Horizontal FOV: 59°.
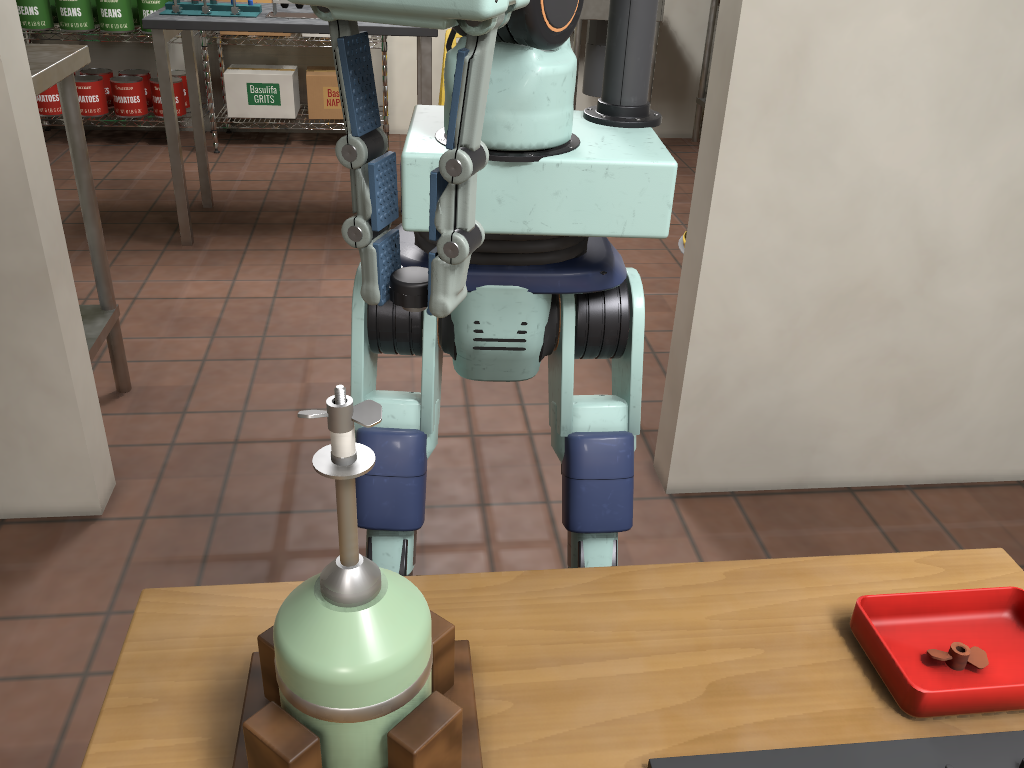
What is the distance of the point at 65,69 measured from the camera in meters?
1.96

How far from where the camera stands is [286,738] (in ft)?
1.73

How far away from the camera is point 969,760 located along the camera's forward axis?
60.6cm

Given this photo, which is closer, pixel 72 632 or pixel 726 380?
pixel 72 632

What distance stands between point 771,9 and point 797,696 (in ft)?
4.53

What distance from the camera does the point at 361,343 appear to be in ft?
3.46

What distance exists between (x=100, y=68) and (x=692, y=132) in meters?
3.29

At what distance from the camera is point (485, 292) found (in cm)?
99.7

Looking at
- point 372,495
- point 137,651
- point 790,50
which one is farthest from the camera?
point 790,50

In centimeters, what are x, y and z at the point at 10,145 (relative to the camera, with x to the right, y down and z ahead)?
(-89.7, -42.7, 161.0)

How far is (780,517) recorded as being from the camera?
2114 mm

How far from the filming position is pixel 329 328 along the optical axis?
289.1 cm

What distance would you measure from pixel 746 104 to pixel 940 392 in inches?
34.83

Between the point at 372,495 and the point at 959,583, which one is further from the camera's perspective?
the point at 372,495

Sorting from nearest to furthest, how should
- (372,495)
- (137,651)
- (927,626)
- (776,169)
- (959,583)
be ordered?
1. (137,651)
2. (927,626)
3. (959,583)
4. (372,495)
5. (776,169)

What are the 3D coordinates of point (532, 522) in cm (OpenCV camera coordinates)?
(4.7, 31.7, 205.7)

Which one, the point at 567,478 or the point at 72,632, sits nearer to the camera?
the point at 567,478

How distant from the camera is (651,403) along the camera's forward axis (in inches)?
100.72

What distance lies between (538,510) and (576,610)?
1.37 metres

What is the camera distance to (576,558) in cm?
111.6

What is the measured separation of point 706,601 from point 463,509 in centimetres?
137.5

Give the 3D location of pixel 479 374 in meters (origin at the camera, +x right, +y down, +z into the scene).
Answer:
(-0.039, -0.011, 1.088)

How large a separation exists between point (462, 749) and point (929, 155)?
1678 mm
